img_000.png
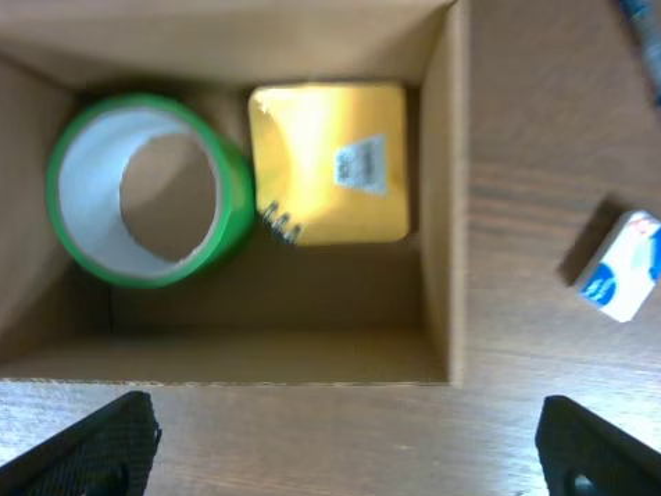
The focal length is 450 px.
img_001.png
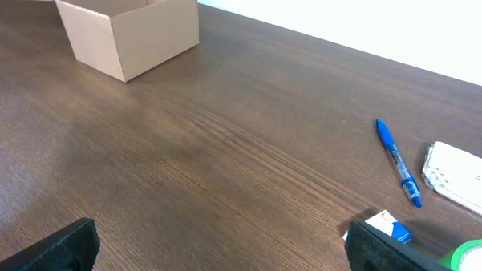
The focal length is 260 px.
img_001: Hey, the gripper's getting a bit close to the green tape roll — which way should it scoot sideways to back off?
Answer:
left
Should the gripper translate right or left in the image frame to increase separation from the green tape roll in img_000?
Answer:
right
